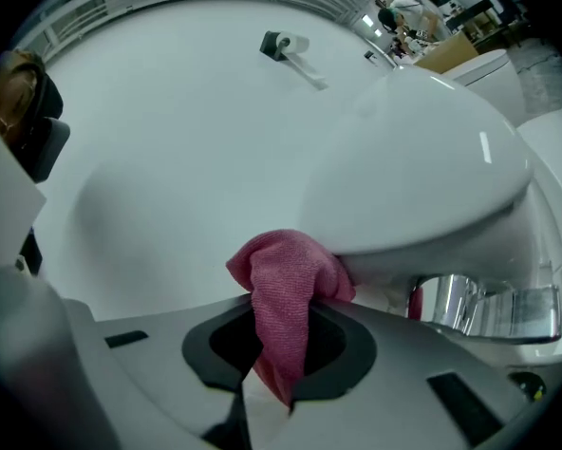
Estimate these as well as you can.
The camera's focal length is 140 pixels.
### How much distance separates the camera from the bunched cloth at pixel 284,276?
Approximately 3.3 inches.

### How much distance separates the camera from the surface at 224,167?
Approximately 10.4 inches.

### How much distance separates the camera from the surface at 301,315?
Approximately 3.0 inches.

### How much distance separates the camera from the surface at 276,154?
Approximately 12.2 inches.

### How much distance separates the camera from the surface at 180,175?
Approximately 9.2 inches.

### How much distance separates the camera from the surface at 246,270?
Approximately 4.0 inches.

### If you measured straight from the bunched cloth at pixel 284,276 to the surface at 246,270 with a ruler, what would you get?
They're about 1.3 inches apart.

